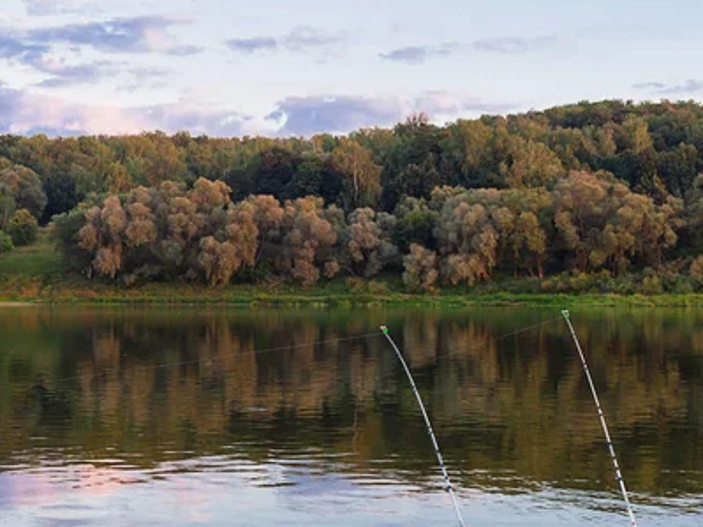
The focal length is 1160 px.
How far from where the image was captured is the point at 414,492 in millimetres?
22426

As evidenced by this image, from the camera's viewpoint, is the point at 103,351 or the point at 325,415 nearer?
the point at 325,415

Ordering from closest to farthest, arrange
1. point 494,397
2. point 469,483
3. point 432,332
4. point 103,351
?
1. point 469,483
2. point 494,397
3. point 103,351
4. point 432,332

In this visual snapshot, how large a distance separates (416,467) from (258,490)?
4.06m

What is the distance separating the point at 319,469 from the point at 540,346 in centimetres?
3322

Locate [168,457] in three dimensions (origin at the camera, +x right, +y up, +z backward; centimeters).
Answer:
(-412, -436, -2600)

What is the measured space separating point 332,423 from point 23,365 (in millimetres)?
19887

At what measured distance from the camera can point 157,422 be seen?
31.5m

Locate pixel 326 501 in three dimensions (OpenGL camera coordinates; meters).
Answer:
(-0.46, -4.41, -21.55)

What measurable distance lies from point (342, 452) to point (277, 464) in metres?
2.15

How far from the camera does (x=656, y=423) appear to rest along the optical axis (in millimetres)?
30946

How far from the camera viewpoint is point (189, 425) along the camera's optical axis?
101 ft

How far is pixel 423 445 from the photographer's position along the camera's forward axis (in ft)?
91.4

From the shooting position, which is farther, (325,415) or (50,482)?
(325,415)

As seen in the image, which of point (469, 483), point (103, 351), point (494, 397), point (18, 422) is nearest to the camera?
point (469, 483)

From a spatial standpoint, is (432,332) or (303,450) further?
(432,332)

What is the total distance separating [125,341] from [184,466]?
35.3 meters

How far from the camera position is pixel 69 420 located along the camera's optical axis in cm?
3171

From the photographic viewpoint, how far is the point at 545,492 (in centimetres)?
2232

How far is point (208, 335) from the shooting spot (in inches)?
2503

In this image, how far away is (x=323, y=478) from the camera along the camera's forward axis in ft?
77.5

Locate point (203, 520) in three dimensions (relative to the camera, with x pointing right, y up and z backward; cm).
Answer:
(-256, -446, -2006)

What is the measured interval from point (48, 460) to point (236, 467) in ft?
14.3
